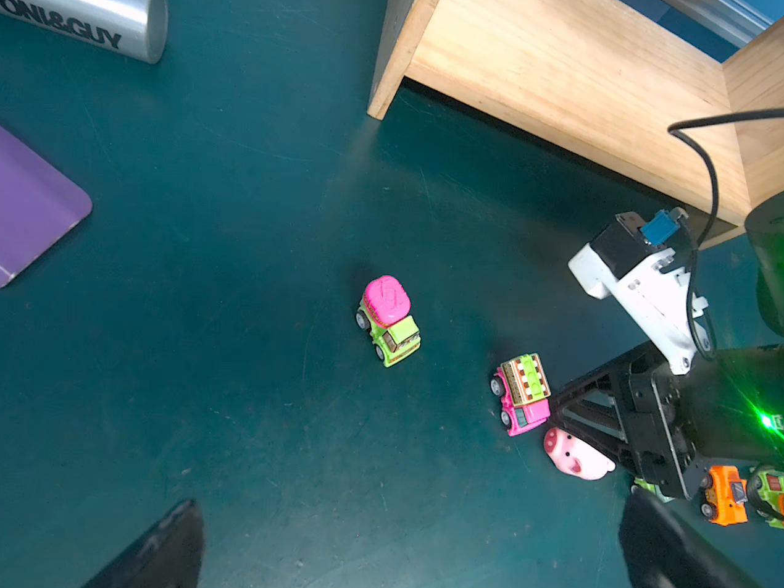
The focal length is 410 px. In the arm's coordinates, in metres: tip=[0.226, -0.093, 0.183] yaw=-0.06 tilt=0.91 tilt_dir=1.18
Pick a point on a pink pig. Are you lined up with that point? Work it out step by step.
Pink pig: pixel (577, 459)
Where the gripper would land if it went straight down: (288, 479)
Error right in the picture ≈ 0.195 m
Error up in the picture ≈ 0.009 m
Picture right, in the arm's axes = (cos(yaw), sin(yaw)) = (cos(-0.06), sin(-0.06)) = (0.998, -0.060)
Picture up, in the arm's axes = (-sin(yaw), cos(yaw)) = (0.060, 0.998)
Move = error right × picture right + error up × picture up = 0.195 × (0.998, -0.060) + 0.009 × (0.060, 0.998) = (0.195, -0.003) m
Goal = tip + move = (0.226, -0.093) + (0.195, -0.003) = (0.421, -0.096) m
Length of the move = √(0.195² + (-0.003)²) = 0.195 m
Lined up (within 0.02 m)? 0.195 ≥ 0.02, so no
